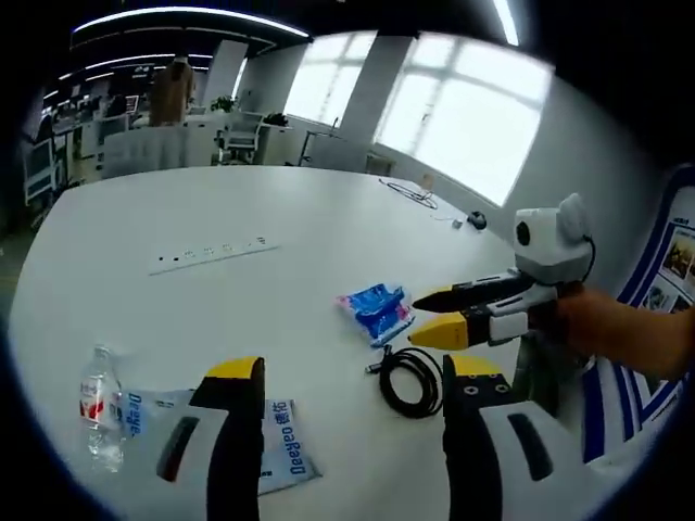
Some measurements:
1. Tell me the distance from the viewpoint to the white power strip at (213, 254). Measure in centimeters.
Around 38.4 centimetres
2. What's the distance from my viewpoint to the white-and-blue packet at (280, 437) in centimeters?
Around 17.6 centimetres
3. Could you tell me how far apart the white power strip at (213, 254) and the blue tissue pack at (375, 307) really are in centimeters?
Around 32.3 centimetres
